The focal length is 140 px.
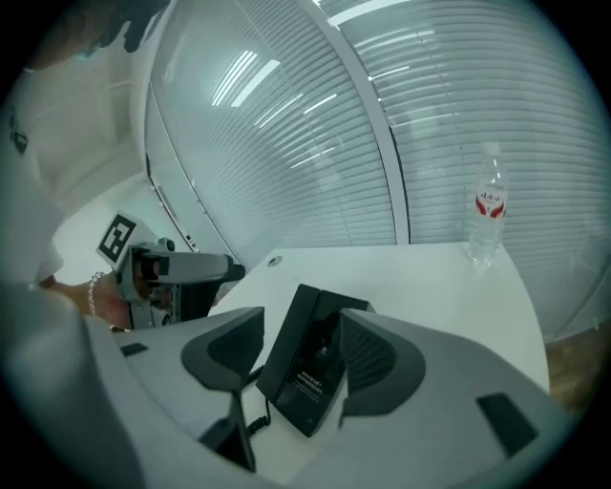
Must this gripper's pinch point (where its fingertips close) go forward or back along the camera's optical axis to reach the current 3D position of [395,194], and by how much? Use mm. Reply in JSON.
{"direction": "forward", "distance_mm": 203}

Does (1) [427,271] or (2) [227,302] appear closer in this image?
(1) [427,271]

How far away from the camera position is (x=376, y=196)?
36.5 cm

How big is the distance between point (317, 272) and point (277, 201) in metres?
0.319

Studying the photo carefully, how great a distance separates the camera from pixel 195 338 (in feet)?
0.143

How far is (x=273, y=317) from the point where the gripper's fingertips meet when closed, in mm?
286

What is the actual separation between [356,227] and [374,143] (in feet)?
0.820

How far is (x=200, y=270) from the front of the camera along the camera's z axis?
0.126 m

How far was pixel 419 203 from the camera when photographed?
31.0 centimetres

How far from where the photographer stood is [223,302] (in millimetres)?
466

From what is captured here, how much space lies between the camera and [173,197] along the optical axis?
42.85 inches

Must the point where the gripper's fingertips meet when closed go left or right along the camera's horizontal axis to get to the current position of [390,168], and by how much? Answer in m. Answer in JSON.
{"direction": "right", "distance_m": 0.203}

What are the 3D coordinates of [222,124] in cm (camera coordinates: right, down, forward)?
(-34.1, -48.4, 45.0)

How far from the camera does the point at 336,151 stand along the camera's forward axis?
34.9 centimetres

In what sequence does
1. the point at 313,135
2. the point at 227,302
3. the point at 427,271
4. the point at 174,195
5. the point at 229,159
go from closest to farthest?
the point at 427,271
the point at 313,135
the point at 227,302
the point at 229,159
the point at 174,195

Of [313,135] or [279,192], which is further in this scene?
[279,192]

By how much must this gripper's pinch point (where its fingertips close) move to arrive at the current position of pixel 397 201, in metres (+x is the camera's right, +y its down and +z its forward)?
(0.235, -0.152, 0.210)

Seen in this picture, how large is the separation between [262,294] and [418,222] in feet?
1.675

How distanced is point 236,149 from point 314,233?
0.472 m

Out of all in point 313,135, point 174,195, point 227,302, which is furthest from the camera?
point 174,195

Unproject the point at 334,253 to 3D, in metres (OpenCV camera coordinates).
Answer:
(0.096, 0.039, 0.469)

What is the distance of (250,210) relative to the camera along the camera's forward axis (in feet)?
2.180

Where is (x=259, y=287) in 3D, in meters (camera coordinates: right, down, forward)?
(-0.160, 0.157, 0.475)

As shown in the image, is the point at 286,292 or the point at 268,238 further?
the point at 268,238

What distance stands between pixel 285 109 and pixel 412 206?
44.9cm

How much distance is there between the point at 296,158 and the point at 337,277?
14.90 inches

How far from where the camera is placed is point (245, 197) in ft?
2.066
